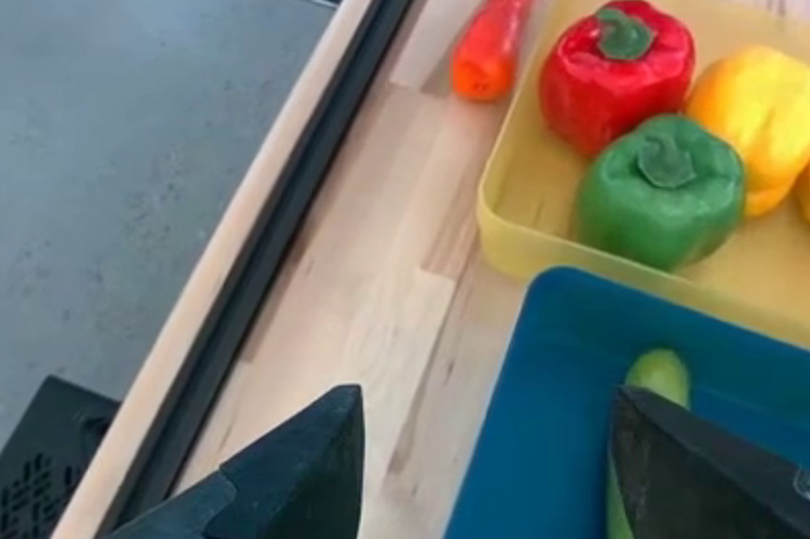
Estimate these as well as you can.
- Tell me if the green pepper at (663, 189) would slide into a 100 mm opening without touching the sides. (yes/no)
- yes
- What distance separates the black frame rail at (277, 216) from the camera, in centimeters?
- 37.6 cm
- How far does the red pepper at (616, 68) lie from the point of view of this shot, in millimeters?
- 355 mm
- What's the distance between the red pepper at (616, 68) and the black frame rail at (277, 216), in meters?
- 0.202 m
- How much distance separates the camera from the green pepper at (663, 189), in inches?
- 12.8 in
